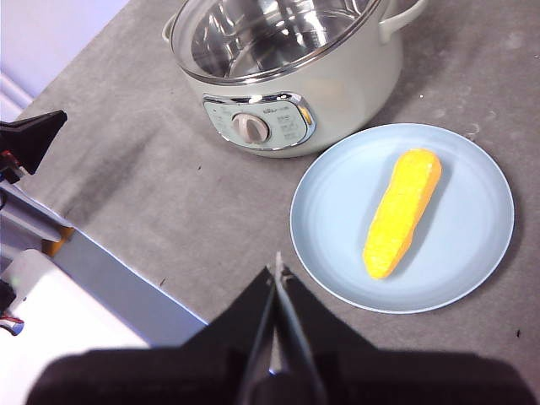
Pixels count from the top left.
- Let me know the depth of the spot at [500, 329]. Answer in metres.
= 0.303
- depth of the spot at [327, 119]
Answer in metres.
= 0.387
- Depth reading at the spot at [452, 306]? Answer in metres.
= 0.323
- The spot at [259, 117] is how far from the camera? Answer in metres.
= 0.374
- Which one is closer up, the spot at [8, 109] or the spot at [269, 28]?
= spot at [269, 28]
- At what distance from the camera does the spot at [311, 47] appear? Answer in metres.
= 0.495
